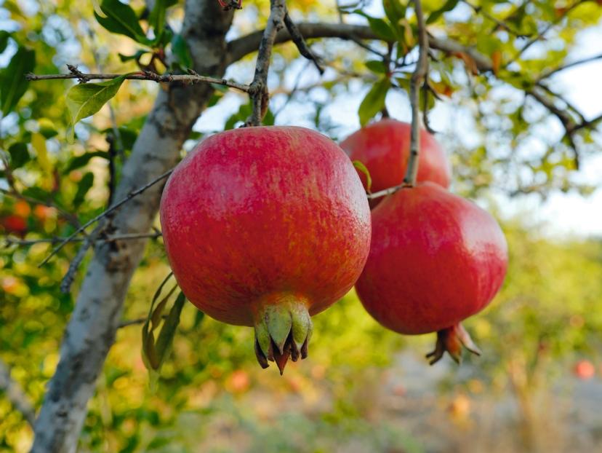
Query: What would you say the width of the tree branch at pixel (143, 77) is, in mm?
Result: 3 millimeters or so.
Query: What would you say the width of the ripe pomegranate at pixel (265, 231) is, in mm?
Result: 86 millimeters or so.
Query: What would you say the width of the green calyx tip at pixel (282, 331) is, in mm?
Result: 24 millimeters or so.
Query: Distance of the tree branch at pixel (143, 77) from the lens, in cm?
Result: I'd say 31.3 centimeters.
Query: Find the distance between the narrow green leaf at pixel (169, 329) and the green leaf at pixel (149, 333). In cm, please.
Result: Best guess: 1.4 centimeters.
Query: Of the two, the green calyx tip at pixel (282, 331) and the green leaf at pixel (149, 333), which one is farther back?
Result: The more distant is the green leaf.
